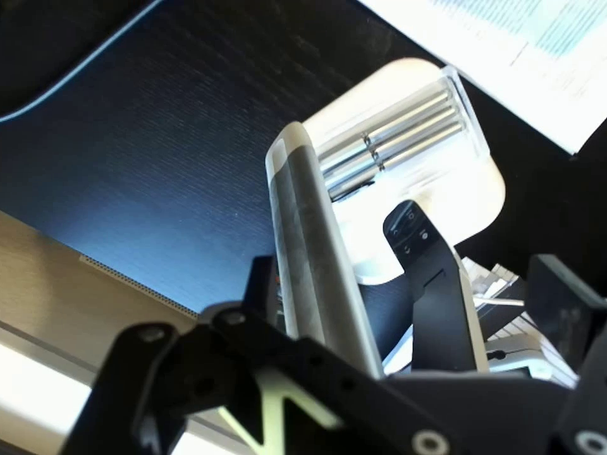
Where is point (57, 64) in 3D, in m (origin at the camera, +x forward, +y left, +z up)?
(0.399, 0.207, 0.137)

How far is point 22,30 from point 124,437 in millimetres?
417

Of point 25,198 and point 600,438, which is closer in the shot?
point 600,438

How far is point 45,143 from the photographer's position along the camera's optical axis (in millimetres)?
432

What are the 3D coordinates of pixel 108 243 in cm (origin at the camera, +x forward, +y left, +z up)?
(47.5, 19.7, -1.6)

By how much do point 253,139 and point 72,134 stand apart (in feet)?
0.538

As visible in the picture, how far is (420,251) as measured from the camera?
0.379 metres

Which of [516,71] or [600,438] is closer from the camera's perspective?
[600,438]

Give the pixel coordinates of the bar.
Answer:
(313, 247)

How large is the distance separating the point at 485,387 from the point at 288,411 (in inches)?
1.62

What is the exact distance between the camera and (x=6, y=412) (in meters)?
0.508

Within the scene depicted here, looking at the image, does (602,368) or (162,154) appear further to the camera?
(162,154)

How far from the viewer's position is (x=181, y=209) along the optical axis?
1.489 ft

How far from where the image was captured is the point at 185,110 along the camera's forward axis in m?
0.411

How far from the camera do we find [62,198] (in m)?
0.456

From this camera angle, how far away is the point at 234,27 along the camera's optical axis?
1.241 feet

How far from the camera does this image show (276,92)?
1.309ft

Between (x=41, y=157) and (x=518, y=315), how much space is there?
475 mm
